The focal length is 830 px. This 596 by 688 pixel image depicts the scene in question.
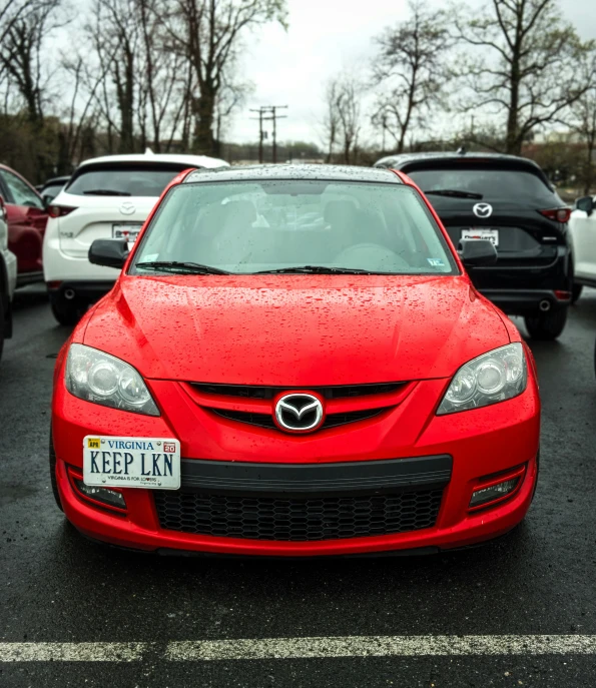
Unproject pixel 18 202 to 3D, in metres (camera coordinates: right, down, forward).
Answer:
(-3.15, -1.59, 9.32)

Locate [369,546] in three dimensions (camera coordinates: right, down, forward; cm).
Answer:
(23, 64, 263)

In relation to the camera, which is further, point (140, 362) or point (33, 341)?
point (33, 341)

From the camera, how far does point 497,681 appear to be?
2.25 meters

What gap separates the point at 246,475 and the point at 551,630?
1047 mm

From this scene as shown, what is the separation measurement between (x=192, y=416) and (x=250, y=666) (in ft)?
2.51

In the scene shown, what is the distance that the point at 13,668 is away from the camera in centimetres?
230

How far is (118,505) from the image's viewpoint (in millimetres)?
2711

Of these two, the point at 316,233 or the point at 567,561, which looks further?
the point at 316,233

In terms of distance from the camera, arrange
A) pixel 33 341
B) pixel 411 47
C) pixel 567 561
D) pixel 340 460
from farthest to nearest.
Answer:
pixel 411 47
pixel 33 341
pixel 567 561
pixel 340 460

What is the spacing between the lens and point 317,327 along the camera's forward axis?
292 cm

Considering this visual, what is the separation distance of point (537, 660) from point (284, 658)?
28.3 inches

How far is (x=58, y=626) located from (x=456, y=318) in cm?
173

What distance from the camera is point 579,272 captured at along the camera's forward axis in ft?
31.1

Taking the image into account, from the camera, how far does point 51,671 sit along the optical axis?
2.29 m

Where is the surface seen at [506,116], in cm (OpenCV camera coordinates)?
(802, -875, 3183)

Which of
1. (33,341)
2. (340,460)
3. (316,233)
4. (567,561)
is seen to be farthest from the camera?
(33,341)

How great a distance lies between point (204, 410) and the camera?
2.64m

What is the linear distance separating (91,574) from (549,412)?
3.25 metres

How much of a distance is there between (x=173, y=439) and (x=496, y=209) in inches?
194

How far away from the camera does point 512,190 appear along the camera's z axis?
22.9ft

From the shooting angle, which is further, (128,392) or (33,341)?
(33,341)

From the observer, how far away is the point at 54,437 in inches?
112
